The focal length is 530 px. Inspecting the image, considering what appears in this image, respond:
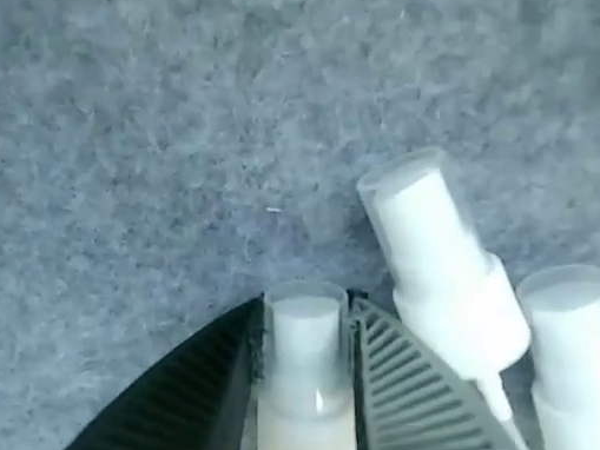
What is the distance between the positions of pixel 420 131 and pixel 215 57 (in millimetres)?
43

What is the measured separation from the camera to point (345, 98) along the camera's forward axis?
10.5 cm

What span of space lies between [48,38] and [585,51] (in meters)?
0.102

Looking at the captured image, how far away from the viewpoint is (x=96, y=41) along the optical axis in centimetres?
10.5

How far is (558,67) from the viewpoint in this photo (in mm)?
101

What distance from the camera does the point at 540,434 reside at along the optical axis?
5.03 inches

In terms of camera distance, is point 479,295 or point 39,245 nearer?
point 479,295

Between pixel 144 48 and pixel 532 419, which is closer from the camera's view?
pixel 144 48

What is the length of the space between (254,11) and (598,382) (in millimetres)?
97

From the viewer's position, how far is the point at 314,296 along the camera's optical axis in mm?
115

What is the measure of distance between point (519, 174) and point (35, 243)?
105 mm

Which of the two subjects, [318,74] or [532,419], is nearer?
[318,74]

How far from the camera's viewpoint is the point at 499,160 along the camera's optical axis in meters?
0.108

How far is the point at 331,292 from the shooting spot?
118 mm

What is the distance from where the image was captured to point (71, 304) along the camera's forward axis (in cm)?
12.5

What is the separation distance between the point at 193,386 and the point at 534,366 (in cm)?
6.9

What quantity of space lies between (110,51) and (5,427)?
0.102 metres

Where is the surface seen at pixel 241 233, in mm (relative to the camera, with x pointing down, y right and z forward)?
(2, -13, 116)

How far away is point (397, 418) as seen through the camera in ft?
0.289

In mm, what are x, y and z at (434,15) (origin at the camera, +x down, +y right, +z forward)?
(-38, 25, 100)

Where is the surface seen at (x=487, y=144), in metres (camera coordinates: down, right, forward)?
(-0.016, 0.037, 0.107)
